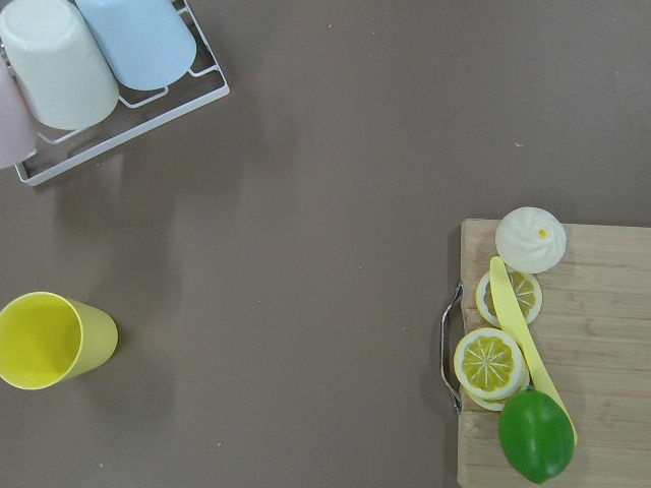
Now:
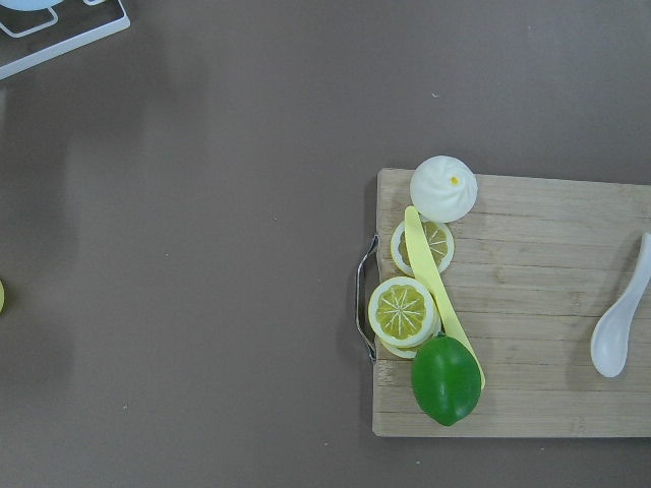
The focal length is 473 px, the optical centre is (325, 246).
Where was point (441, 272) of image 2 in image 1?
[529, 324]
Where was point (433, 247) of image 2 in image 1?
[520, 298]
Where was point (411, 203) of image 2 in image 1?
[497, 254]
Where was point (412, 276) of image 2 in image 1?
[498, 327]
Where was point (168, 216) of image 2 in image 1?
[261, 265]
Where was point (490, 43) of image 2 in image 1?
[575, 90]
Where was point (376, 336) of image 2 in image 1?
[462, 386]
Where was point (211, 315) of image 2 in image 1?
[300, 360]
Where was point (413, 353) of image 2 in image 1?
[500, 406]
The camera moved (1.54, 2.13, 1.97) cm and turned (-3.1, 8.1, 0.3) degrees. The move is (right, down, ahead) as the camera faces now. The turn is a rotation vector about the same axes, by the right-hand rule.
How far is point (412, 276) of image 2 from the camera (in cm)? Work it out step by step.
In image 1: (498, 327)
Lens distortion: small
Without the rotation = (498, 327) rotated by (3.1, -8.1, -0.3) degrees = (425, 297)
Parallax in y = 297 - 276 = 21 px
Pixels from centre = 297 - 246 = 51 px
Depth = (focal length · move down - pixels from centre · move ahead) / parallax = (473 · 2.13 - 51 · 1.97) / 21 = (1007.49 - 100.47) / 21 = 907.02 / 21 = 43.2 cm
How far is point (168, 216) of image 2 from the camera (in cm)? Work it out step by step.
In image 1: (261, 265)
Lens distortion: small
Without the rotation = (261, 265) rotated by (3.1, -8.1, -0.3) degrees = (191, 240)
Parallax in y = 240 - 216 = 24 px
Pixels from centre = 240 - 246 = -6 px
Depth = (focal length · move down - pixels from centre · move ahead) / parallax = (473 · 2.13 - (-6) · 1.97) / 24 = (1007.49 - (-11.82)) / 24 = 1019.31 / 24 = 42.5 cm
